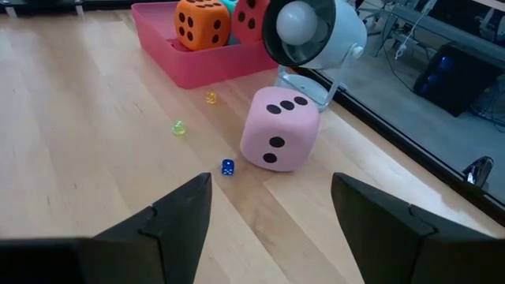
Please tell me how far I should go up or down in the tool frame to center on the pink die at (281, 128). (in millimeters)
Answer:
Down: 30mm.
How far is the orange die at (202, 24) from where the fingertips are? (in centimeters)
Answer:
Approximately 42.8cm.
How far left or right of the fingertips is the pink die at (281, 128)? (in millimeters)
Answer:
Right: 21mm.
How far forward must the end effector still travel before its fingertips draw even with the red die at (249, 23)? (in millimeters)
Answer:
Approximately 407mm.
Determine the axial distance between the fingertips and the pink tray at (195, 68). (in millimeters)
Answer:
Approximately 307mm.
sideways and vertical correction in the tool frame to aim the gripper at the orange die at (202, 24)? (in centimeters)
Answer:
Left: 10.0cm, then up: 8.9cm.
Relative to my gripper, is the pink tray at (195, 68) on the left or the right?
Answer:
Left.
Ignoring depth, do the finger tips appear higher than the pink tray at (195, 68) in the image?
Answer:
No.
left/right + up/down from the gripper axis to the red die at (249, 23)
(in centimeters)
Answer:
Left: 1.5cm, then up: 9.0cm.
